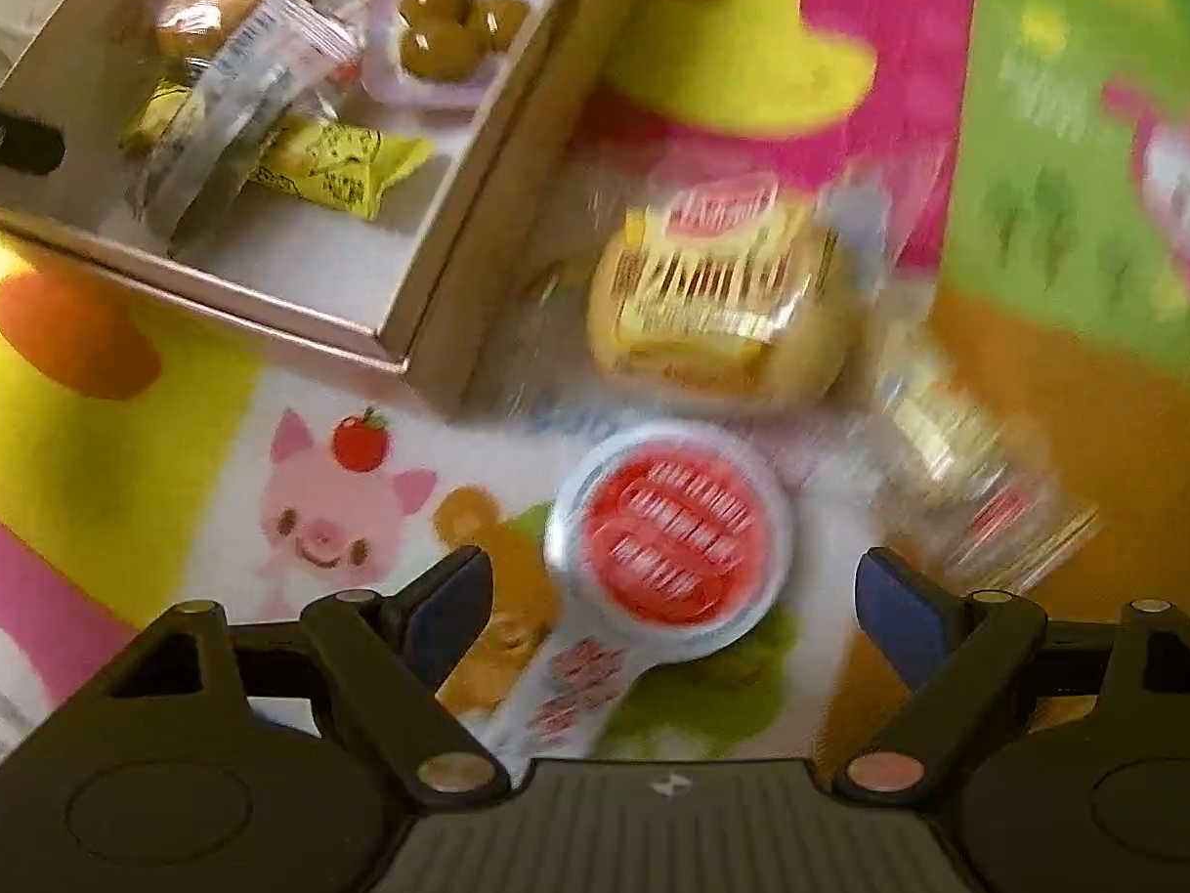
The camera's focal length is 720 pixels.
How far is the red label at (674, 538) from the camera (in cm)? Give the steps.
Physical span ≈ 4.5 cm
Endpoints: (674, 447), (674, 625)
Apparent span = 625 - 447 = 178 px
Distance = focal length · physical span / apparent span = 720 · 4.5 / 178 = 18.2 cm
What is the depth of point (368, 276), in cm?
20.8
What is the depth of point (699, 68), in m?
0.236
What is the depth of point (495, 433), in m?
0.197
